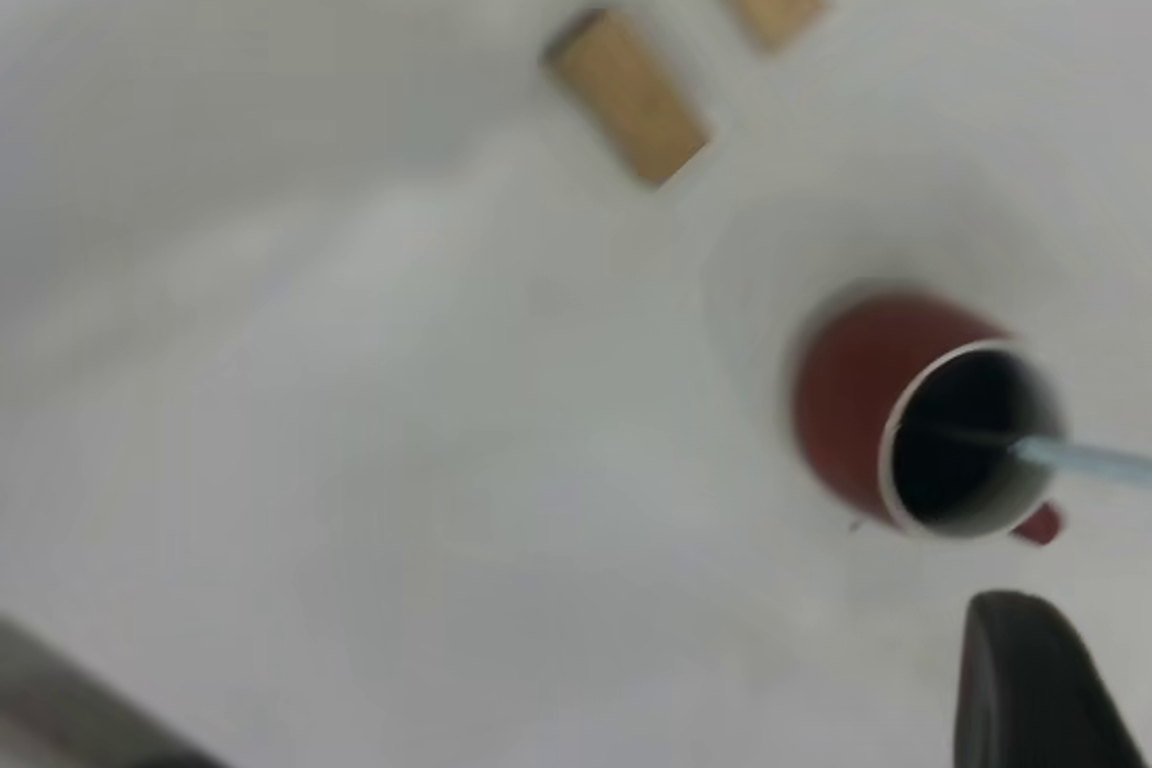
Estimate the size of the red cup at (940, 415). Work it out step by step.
True span ≈ 10.8 cm
Endpoints: (795, 407), (1063, 423)
Span in pixels = sqrt((1063 - 795)^2 + (423 - 407)^2) = 268 px
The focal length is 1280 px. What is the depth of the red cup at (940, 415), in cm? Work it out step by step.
Depth = focal length * true span / span in pixels = 1280 * 10.8 / 268 = 51.6 cm
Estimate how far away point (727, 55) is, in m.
0.510
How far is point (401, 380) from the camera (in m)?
0.502
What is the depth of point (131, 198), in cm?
45.7
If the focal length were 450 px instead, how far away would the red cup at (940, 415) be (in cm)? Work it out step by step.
Depth = focal length * true span / span in pixels = 450 * 10.8 / 268 = 18.1 cm
